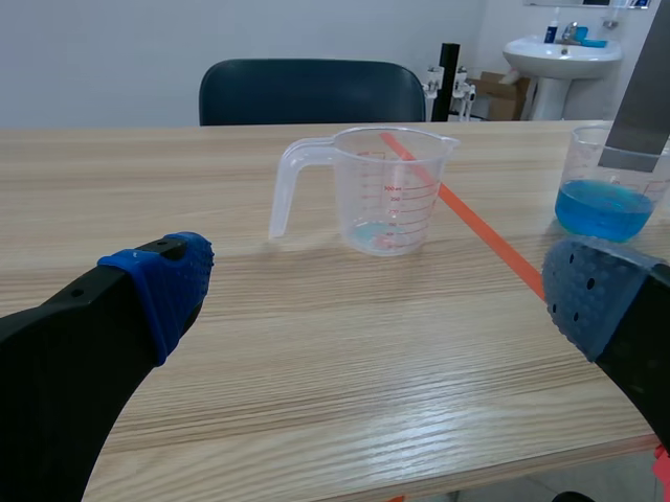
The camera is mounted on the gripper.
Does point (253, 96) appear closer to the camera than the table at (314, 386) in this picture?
No.
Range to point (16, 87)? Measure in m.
Its depth is about 1.392 meters.
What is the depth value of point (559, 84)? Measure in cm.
I'd estimate 232.4 centimeters.
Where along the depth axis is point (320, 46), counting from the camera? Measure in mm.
About 1838 millimeters.
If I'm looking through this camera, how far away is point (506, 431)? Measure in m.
0.204 meters or so.
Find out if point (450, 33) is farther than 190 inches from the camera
No.
